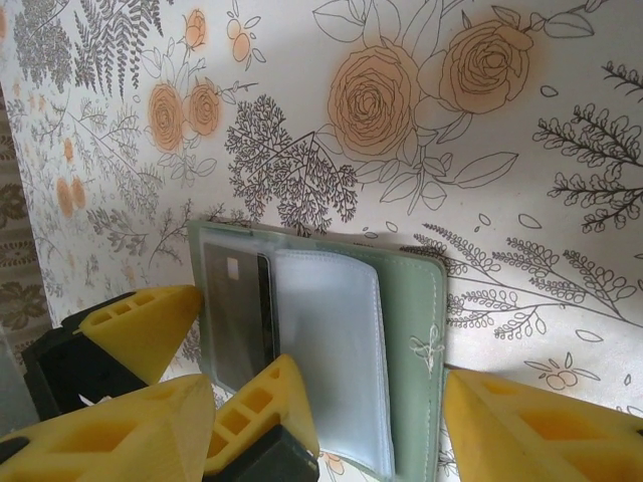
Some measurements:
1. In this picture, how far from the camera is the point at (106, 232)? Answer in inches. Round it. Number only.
13
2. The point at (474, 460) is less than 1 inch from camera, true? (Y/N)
N
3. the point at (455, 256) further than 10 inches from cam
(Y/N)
N
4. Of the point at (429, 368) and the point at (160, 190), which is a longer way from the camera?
point at (160, 190)
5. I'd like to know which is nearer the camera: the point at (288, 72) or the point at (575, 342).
point at (575, 342)
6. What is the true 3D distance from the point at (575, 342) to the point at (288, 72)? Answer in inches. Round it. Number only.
6
